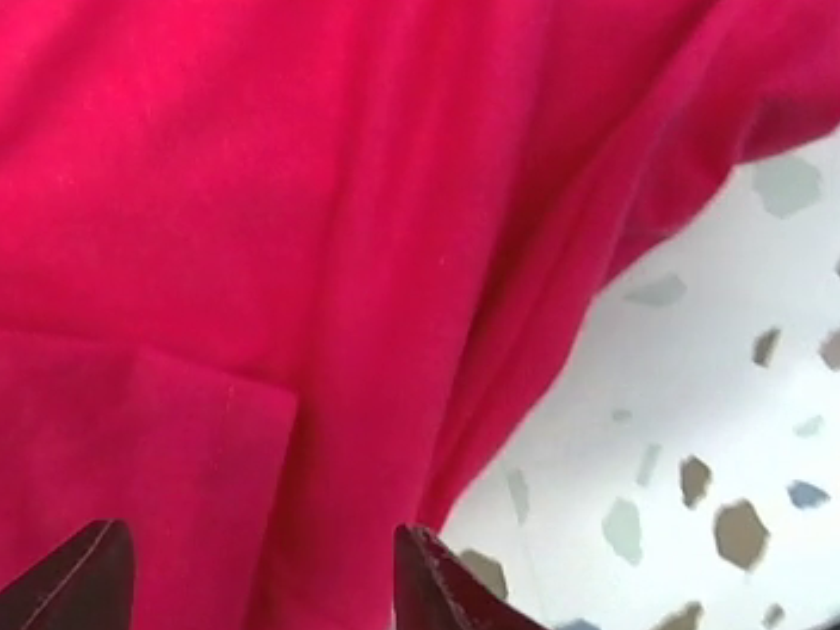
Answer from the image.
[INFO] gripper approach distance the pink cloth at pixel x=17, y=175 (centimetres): 6.8
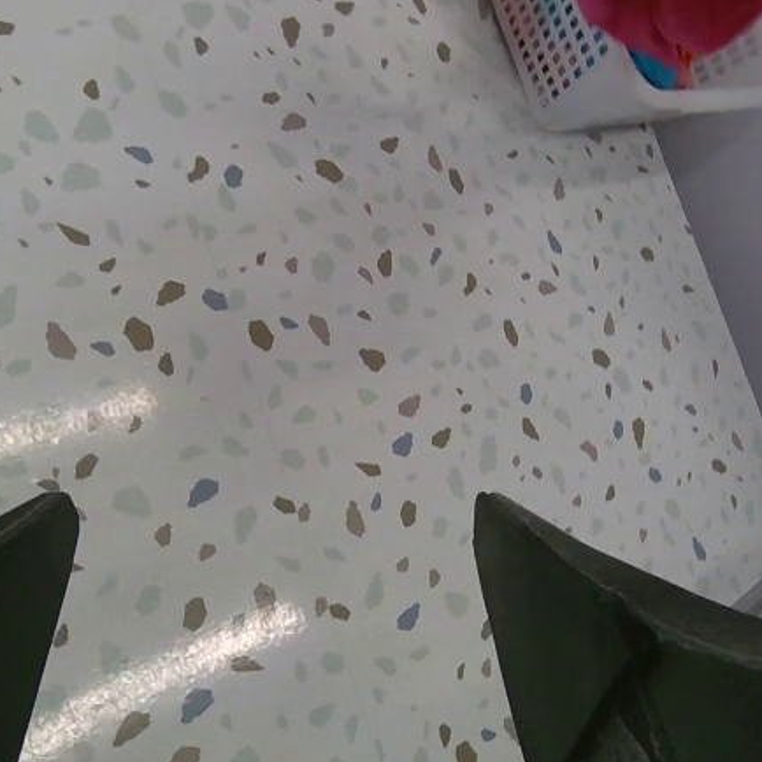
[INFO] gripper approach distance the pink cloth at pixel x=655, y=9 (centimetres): 28.2
